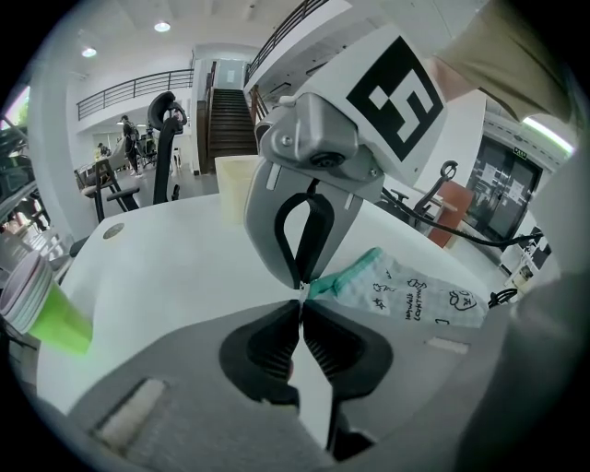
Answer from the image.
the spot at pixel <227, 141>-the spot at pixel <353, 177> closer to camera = spot at pixel <353, 177>
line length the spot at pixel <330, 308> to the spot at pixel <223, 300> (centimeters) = 11
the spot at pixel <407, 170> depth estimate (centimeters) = 9
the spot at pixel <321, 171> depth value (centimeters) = 10
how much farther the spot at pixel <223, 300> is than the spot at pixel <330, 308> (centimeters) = 5
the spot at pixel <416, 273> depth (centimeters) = 16
